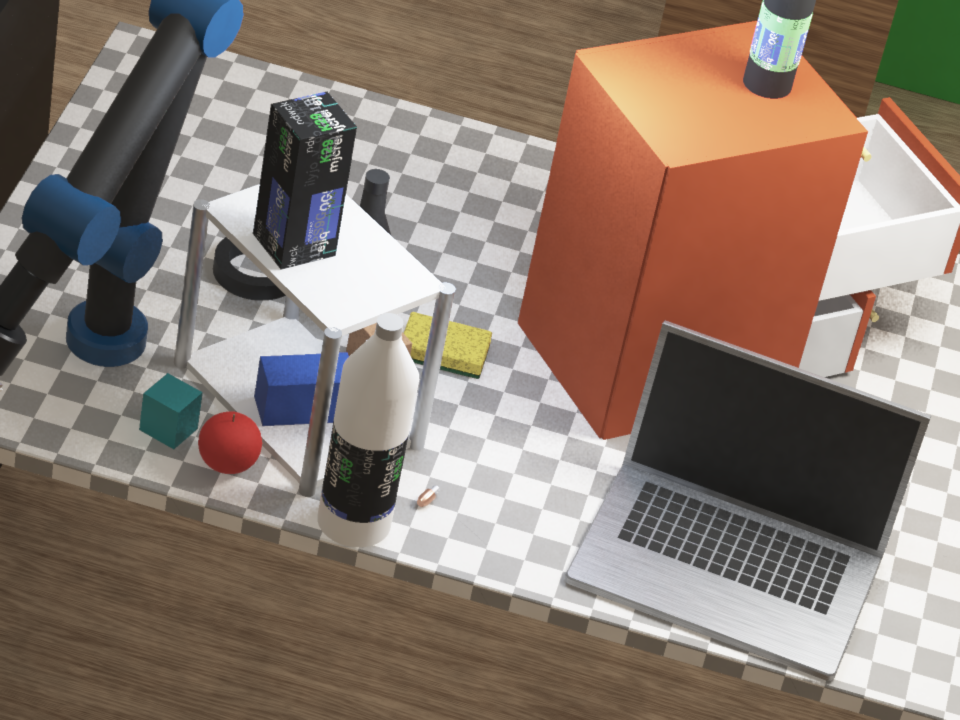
distance camera point <609, 255>
3.81 m
distance camera the laptop at <751, 501>
3.84 m
distance camera the box at <304, 179>
3.60 m
distance camera point <775, 698>
4.78 m
distance camera the sponge at <458, 347>
3.97 m
distance camera the block at <291, 388>
3.79 m
Point <794, 345> or point <69, 577>, which one's closer?
point <794, 345>
